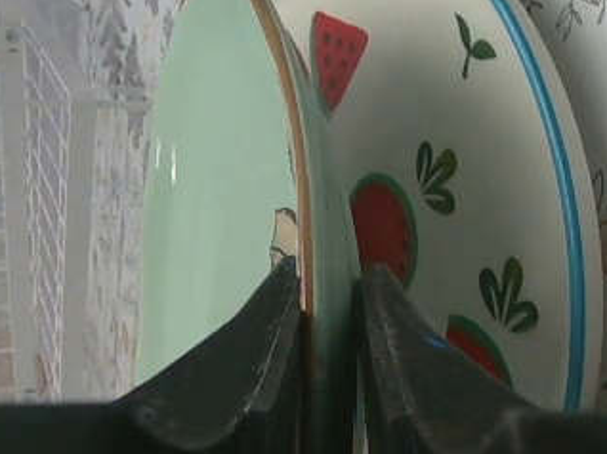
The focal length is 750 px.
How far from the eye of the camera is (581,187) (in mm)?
142

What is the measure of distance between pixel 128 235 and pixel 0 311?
0.365 feet

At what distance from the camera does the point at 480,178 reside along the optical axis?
0.606 ft

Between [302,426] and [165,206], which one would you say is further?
[165,206]

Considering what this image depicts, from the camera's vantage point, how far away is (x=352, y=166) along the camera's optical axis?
0.239m

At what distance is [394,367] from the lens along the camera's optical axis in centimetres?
9.2

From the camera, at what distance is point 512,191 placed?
0.175 meters

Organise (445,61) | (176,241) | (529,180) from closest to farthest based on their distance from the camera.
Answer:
(529,180) < (445,61) < (176,241)

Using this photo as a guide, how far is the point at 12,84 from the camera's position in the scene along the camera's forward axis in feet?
1.497

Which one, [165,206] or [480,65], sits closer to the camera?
[480,65]

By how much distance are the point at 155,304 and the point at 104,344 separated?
1.188 ft

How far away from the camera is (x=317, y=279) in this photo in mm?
120

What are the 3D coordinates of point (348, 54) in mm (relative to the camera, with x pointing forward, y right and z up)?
(235, 14, 55)

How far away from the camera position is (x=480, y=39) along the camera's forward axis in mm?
176

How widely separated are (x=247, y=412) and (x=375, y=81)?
0.533ft

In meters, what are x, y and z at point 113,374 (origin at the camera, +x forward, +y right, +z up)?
(0.597, -0.147, -0.114)

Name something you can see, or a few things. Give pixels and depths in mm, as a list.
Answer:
- watermelon plate [510,161]: 175 mm
